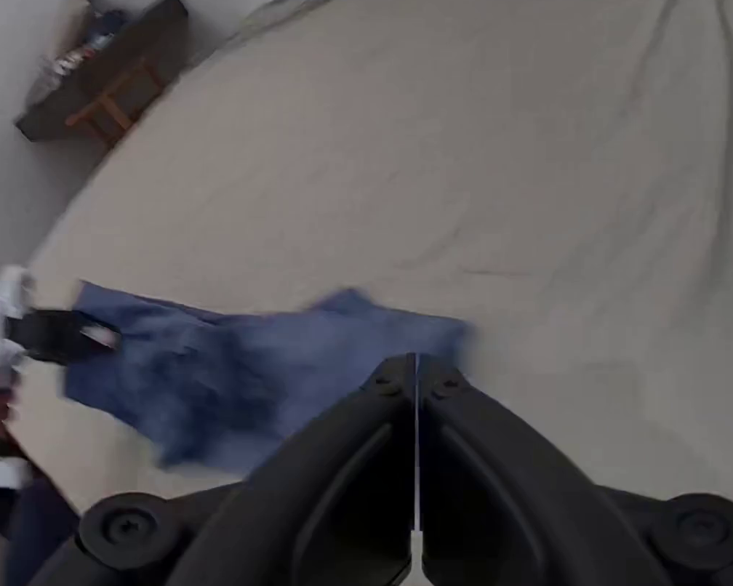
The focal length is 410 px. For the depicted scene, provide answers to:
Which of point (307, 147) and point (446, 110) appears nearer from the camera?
point (446, 110)

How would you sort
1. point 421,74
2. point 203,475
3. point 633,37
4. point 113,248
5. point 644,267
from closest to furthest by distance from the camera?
1. point 644,267
2. point 203,475
3. point 633,37
4. point 421,74
5. point 113,248

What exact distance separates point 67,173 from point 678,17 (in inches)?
101.06

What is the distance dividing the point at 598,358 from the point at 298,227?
345 mm

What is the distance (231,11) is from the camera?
1327 mm

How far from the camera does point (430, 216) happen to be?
400 mm

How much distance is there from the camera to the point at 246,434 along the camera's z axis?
1.079 ft

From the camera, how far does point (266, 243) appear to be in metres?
0.484

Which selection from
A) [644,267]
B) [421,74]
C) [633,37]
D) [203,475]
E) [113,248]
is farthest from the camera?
[113,248]

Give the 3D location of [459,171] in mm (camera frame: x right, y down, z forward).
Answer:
(98, -127, 414)

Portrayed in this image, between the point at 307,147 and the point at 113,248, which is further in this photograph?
the point at 113,248

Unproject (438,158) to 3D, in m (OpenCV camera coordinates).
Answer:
(0.080, -0.149, 0.437)

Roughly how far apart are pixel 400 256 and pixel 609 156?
22.8cm

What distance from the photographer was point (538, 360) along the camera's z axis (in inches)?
11.27

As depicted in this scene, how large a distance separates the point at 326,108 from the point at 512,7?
0.371 metres

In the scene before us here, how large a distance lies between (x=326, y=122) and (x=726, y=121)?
52.9 centimetres

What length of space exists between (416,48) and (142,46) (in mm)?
1252

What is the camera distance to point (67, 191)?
186.4cm

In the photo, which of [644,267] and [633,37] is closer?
[644,267]

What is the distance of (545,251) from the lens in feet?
1.066

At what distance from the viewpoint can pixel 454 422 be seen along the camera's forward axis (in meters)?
0.083

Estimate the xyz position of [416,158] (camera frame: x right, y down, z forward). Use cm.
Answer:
(5.6, -15.4, 45.3)

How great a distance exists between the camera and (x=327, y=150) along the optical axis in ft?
1.750
